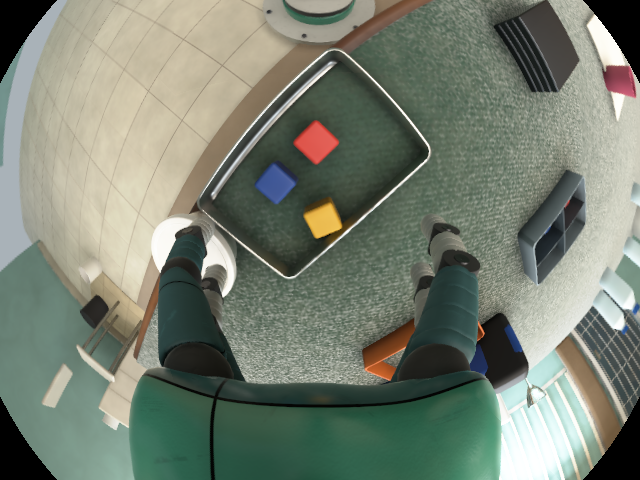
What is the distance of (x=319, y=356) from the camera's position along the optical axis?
30.0cm

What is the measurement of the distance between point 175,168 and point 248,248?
40.17 inches

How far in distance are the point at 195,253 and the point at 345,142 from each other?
14.0 cm

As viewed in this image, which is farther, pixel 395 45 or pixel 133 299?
pixel 133 299

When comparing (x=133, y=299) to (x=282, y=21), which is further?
(x=133, y=299)

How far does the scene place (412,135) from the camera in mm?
157

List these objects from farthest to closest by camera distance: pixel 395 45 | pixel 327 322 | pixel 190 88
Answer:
pixel 190 88 → pixel 327 322 → pixel 395 45

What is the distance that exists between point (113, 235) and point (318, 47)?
1719 mm

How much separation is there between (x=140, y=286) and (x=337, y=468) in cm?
190.6

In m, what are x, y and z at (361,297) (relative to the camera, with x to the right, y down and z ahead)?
(0.048, 0.067, 0.241)

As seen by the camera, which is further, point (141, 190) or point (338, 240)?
point (141, 190)

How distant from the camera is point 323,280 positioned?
0.229m

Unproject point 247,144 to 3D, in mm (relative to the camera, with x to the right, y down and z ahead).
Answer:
(-64, -84, 169)

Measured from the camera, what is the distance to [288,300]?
243 millimetres

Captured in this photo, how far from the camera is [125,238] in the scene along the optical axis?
105.2 centimetres

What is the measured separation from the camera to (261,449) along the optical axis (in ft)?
0.061

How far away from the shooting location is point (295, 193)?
0.185 metres

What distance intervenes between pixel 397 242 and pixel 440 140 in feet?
0.359

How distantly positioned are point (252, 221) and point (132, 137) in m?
1.252

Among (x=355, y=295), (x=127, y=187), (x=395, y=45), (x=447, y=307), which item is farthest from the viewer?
(x=127, y=187)

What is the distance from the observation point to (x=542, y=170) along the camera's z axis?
6.30 inches

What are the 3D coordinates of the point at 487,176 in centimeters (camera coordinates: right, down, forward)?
(17.7, -6.7, 17.2)

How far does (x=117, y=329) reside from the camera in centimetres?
160.1
